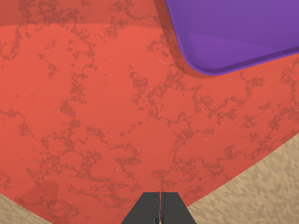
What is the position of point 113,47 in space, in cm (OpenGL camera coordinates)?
(-4.4, 7.7, -29.3)

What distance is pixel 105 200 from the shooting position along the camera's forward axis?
0.44 meters

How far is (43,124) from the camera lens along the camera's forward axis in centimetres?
34.7

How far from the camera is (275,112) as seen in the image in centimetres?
35.0

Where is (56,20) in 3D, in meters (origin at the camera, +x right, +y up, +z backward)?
(-0.112, 0.107, -0.271)

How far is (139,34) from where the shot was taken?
0.936 feet

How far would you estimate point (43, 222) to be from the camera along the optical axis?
68.56 inches

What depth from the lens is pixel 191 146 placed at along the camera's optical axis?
378 millimetres

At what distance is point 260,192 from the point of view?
1650 millimetres

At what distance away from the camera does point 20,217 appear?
5.605 feet

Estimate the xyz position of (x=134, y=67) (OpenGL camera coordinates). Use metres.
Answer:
(-0.019, 0.055, -0.308)

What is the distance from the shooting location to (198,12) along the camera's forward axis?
0.884 ft
